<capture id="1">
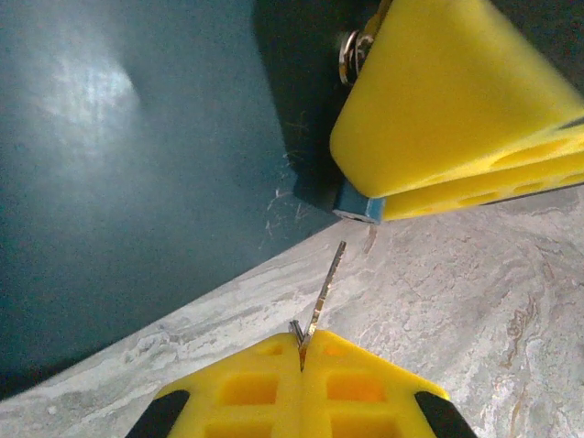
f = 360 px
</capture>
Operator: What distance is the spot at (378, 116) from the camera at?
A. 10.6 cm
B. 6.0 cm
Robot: B
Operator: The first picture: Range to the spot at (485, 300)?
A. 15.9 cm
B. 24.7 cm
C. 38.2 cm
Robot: B
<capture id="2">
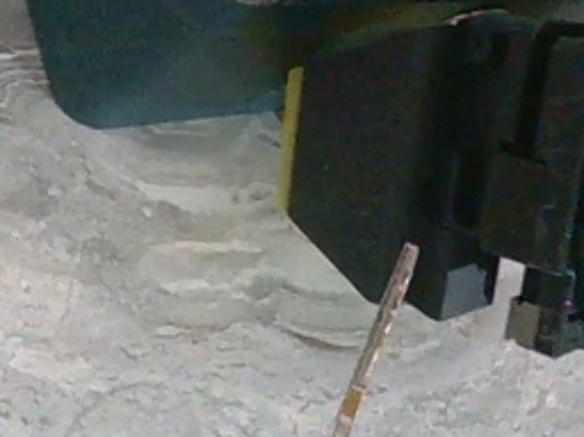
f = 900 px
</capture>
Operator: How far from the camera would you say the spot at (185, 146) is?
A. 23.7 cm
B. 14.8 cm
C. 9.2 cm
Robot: A
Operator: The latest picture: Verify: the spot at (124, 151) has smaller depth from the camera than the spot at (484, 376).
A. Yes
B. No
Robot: A
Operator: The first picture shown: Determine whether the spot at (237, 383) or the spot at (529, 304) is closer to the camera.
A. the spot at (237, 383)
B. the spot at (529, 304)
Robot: A
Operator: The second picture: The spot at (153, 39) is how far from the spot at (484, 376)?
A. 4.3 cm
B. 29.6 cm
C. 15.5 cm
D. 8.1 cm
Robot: C
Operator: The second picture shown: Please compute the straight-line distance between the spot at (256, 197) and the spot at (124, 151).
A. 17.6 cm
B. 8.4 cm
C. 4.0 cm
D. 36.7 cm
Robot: C
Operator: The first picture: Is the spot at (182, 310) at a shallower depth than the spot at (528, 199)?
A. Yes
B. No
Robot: A
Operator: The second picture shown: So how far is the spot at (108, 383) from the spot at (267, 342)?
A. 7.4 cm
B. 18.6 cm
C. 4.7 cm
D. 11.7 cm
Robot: C
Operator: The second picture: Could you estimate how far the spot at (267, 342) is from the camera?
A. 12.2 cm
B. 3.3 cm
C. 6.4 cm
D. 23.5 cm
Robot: D
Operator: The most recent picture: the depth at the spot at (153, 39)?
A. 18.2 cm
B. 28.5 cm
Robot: A
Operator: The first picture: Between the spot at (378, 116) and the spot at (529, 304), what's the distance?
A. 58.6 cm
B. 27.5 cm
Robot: B
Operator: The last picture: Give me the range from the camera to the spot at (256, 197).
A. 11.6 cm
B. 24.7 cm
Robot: B
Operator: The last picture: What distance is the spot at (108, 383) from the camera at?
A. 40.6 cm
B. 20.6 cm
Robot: B
